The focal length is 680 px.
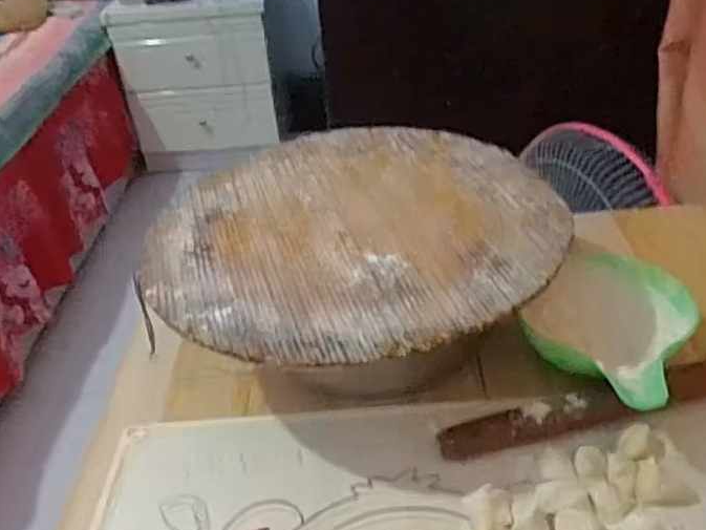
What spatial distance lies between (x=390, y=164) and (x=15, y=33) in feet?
4.972

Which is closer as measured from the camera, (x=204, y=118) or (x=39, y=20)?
(x=39, y=20)

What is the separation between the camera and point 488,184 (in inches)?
24.83

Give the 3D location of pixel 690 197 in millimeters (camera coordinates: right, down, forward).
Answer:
(446, -88, 906)

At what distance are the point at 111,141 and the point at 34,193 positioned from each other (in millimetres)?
580

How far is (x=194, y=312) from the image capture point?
0.510 metres

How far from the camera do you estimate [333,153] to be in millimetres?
712

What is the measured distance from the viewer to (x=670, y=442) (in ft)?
1.737

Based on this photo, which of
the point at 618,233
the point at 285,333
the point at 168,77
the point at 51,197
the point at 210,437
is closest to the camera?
the point at 285,333

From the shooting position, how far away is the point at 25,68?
156.6 centimetres

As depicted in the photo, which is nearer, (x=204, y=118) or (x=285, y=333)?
(x=285, y=333)

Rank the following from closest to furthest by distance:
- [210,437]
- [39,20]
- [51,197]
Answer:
[210,437] → [51,197] → [39,20]

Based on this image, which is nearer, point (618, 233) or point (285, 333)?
point (285, 333)

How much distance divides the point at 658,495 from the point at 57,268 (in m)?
1.435

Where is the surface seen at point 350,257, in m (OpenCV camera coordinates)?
(-0.002, -0.006, 0.548)

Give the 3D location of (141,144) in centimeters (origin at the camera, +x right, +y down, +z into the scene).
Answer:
(-65.7, -37.2, 210.6)

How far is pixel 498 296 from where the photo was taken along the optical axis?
0.492 meters

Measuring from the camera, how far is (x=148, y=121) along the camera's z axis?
2.069 m

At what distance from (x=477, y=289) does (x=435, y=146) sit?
0.247 m

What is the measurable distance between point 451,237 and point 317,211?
129 millimetres

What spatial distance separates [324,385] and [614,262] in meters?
0.299

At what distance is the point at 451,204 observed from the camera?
60.5 cm

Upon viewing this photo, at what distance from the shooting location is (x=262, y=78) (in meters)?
2.031
